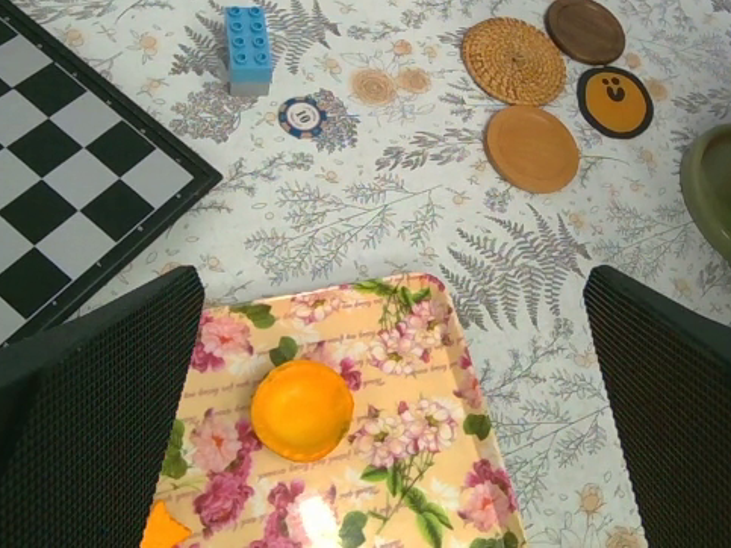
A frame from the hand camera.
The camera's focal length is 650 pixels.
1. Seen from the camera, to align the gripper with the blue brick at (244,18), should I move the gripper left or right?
left
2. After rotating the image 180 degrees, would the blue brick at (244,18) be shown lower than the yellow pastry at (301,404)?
yes
